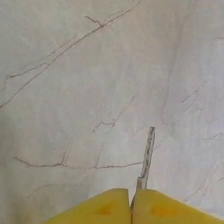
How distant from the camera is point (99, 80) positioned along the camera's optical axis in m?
0.11

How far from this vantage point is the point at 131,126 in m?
0.13

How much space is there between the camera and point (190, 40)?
167mm

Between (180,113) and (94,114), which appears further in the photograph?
(180,113)

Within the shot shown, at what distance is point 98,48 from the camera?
0.11 meters

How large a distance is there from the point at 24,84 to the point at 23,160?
1.6 cm

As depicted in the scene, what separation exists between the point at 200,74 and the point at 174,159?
45mm

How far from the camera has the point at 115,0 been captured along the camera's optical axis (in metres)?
0.12

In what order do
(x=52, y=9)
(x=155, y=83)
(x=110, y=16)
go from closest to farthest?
(x=52, y=9) → (x=110, y=16) → (x=155, y=83)

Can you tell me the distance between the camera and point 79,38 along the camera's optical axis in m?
0.10

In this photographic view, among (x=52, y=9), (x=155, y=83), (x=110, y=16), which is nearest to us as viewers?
(x=52, y=9)

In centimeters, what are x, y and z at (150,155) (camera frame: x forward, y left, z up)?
(13.9, -1.4, -1.5)

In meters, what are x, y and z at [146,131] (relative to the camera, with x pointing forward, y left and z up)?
(0.135, -0.012, -0.006)

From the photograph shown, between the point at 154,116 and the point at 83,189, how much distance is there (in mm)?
44

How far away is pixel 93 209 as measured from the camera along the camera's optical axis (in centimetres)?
8.4

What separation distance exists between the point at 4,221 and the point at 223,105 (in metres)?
0.15

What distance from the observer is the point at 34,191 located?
91 mm

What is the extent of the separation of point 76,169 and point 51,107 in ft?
0.06

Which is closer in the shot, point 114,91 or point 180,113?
point 114,91

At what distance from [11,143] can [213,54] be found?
137mm

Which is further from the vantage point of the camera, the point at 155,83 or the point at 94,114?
the point at 155,83

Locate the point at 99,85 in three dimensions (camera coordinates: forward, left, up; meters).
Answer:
(0.110, 0.003, 0.008)

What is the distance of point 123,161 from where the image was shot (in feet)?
0.41
